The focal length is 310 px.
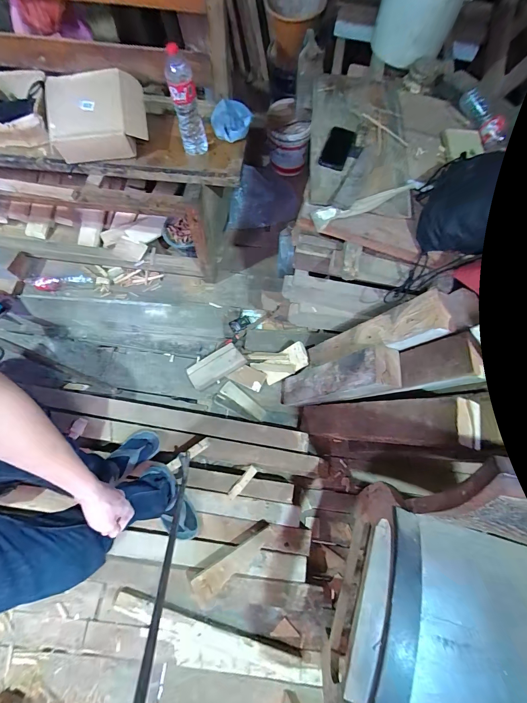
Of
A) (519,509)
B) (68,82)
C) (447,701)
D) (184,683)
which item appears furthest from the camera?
(68,82)

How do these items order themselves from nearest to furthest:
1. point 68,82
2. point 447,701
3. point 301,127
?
point 447,701 < point 68,82 < point 301,127

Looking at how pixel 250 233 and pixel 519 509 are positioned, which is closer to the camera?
pixel 519 509

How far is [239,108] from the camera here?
1.22 meters

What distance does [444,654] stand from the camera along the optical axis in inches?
28.87

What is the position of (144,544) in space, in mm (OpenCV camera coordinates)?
(-396, 641, 1022)

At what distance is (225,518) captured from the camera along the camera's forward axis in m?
1.07

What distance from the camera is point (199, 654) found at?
1012 millimetres

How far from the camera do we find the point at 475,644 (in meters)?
0.74

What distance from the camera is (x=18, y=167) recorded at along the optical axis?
119.7cm

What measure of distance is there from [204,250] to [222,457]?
34.81 inches

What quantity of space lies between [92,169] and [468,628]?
72.83 inches

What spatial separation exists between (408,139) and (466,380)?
0.76m

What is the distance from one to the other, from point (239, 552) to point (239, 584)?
10.5cm

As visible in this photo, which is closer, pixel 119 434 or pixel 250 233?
pixel 119 434

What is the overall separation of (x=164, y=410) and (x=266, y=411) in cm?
41.3

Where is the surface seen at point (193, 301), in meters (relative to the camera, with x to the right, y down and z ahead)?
(-0.348, -0.250, 1.529)

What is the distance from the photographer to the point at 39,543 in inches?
20.72

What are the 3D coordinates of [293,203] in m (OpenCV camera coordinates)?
(0.157, -0.784, 1.637)

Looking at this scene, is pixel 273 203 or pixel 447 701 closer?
pixel 447 701

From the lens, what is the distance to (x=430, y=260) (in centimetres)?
81.2

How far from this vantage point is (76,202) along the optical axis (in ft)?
3.78

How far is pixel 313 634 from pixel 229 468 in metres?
0.61
